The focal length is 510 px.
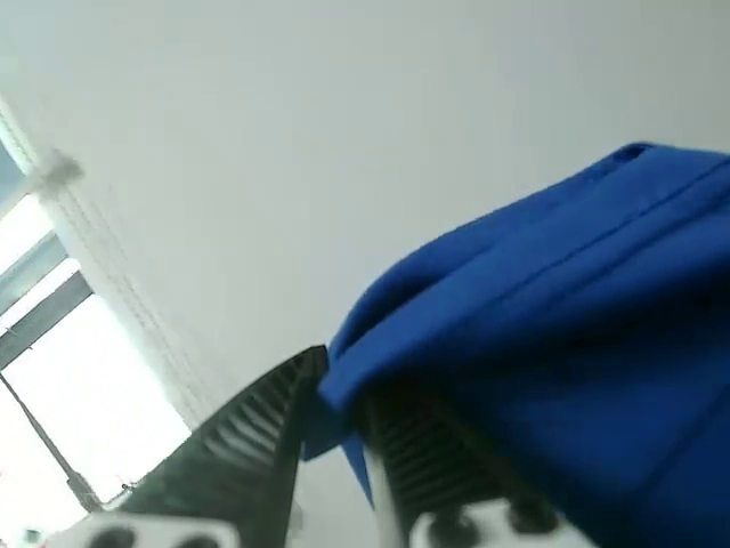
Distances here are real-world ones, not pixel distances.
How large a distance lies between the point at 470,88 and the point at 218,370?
0.446 metres

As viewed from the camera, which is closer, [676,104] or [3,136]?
[676,104]

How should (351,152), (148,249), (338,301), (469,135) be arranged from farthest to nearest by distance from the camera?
(148,249) → (338,301) → (351,152) → (469,135)

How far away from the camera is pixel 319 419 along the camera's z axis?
0.123 m

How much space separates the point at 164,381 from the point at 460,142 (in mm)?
510

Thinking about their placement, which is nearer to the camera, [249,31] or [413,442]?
[413,442]

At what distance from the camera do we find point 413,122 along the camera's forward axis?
1.476ft

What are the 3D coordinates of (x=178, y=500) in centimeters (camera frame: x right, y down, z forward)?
(-2.9, 3.5, 8.1)

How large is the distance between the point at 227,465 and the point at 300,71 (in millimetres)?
457

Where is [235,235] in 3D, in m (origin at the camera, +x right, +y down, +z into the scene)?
(-0.144, -0.044, 0.577)

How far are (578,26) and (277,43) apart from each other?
266 millimetres

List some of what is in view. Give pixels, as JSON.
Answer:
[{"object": "bright window", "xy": [46, 378]}, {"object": "blue shirt", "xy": [548, 344]}]

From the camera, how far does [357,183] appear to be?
49.1 centimetres

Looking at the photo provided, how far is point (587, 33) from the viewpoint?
1.235ft

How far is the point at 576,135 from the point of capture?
394 mm

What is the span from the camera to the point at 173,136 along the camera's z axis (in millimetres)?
576

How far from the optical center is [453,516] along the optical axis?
0.243 ft

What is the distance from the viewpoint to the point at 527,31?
394 mm
